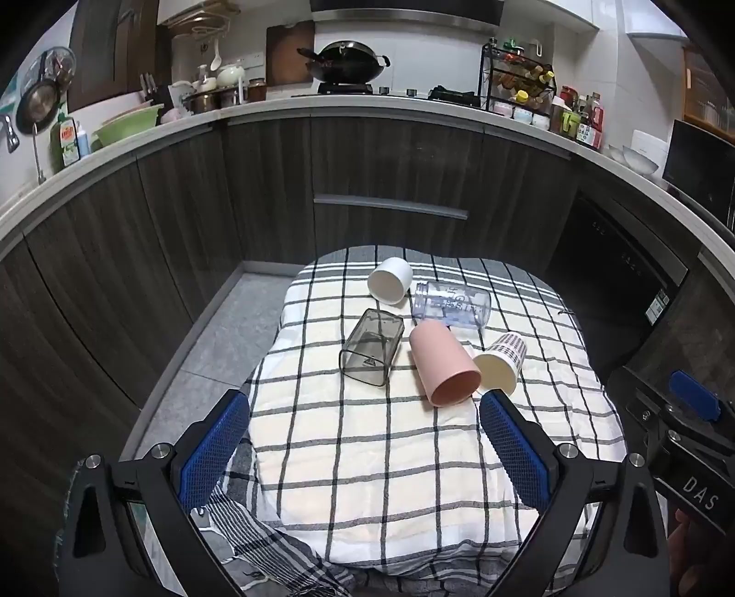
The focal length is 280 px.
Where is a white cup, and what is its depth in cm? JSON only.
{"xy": [389, 283], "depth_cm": 47.5}
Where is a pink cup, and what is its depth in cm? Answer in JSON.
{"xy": [458, 372], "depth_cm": 31.3}
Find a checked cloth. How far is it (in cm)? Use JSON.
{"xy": [348, 483], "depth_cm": 27.6}
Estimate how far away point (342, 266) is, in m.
0.59
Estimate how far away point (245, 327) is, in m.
1.12
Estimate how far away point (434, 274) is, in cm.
57.8
